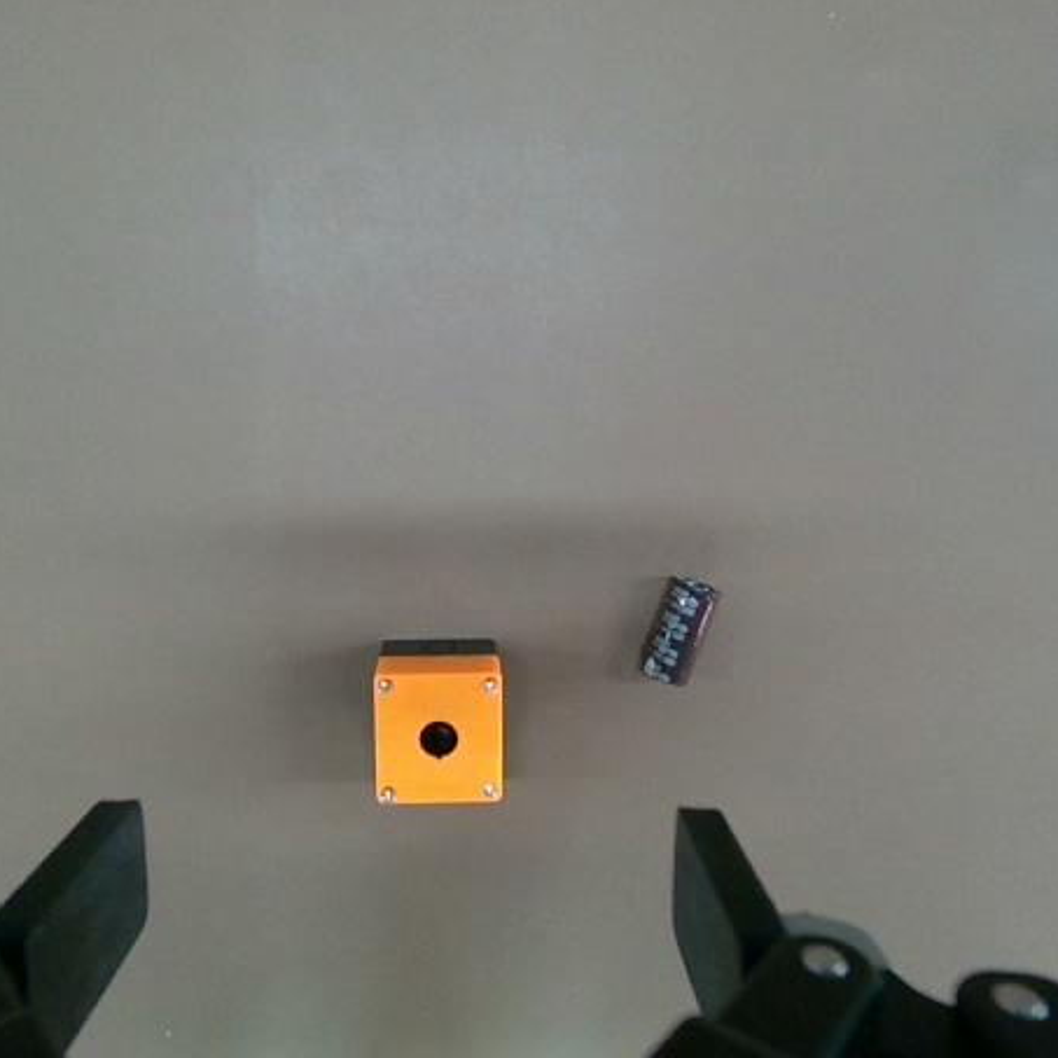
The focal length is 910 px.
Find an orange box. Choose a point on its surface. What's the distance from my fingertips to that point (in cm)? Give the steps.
Where the fingertips would meet: at (418, 830), depth ≈ 16.4 cm
Orange box: at (437, 690), depth ≈ 50.5 cm
Forward = object depth - fingertip depth = 50.5 - 16.4 = 34.1 cm
Right of the fingertips ≈ -1.1 cm
Down from the fingertips ≈ 4.6 cm
Total distance = √(forward² + right² + down²) = √(34.1² + (-1.1)² + 4.6²) = 34.4 cm
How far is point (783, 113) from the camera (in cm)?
51.9
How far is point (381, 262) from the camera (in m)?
0.525
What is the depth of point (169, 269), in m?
0.522
